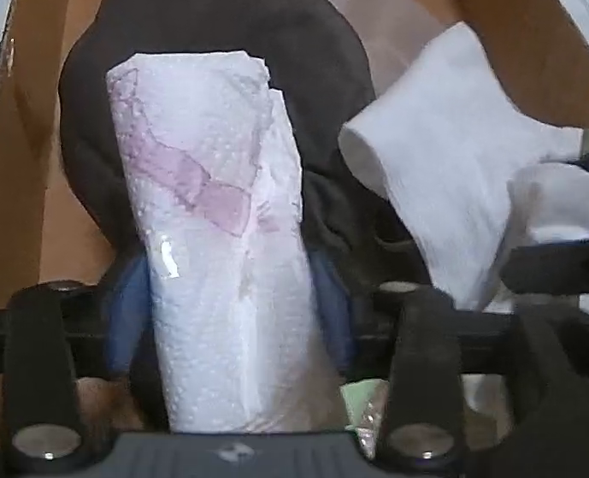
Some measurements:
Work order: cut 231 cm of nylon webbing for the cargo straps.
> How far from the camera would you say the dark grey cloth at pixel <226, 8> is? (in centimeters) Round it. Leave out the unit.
21
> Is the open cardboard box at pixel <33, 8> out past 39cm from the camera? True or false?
False
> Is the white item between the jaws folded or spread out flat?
Folded up
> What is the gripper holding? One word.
Tissue
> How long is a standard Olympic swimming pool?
A standard Olympic swimming pool is 50 metres long.
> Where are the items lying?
They are lying in what looks like an open brown cardboard box.
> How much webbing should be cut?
The work order calls for 231 cm of nylon webbing.
